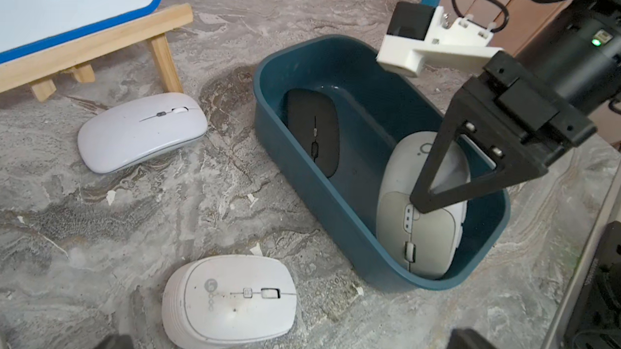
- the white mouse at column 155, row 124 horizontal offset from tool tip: 4.7in left
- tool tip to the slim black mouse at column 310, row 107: 10.9in
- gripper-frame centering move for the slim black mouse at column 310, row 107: 0.8in right, then 1.2in down
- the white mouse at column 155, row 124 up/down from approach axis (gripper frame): 0.9in down
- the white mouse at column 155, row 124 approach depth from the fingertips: 8.2in
